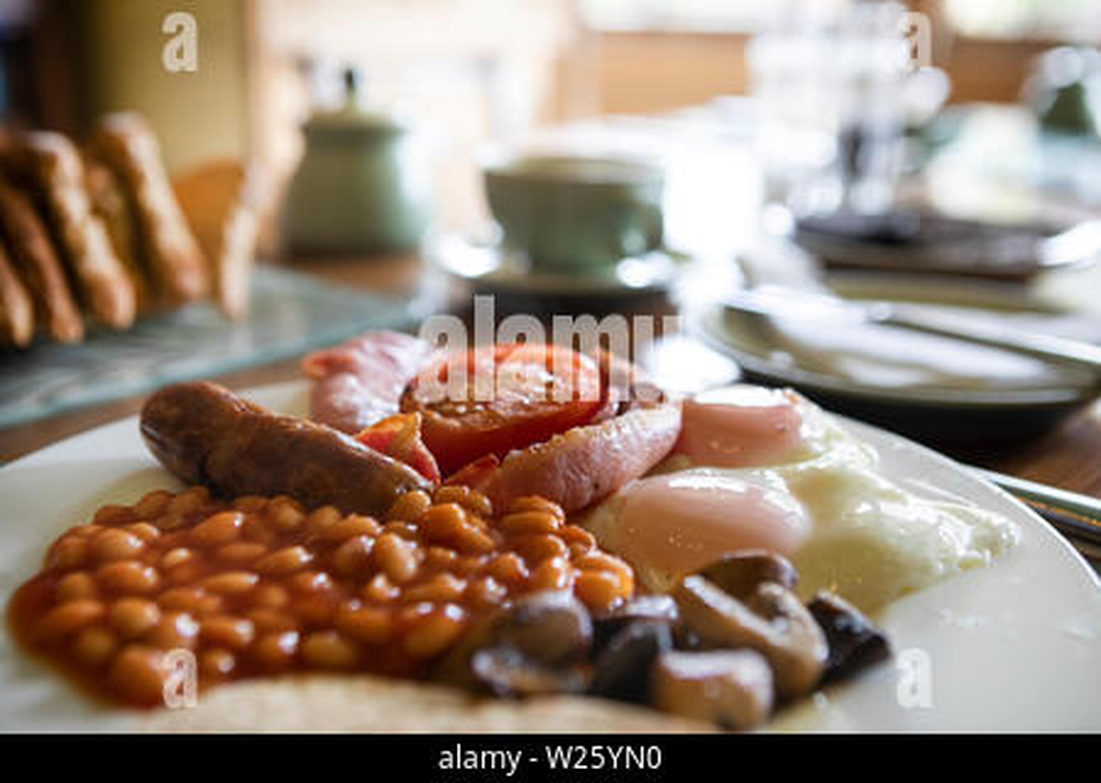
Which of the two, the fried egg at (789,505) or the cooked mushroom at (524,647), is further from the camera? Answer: the fried egg
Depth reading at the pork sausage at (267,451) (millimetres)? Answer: 338 mm
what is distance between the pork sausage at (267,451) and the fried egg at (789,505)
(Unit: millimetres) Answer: 120 mm
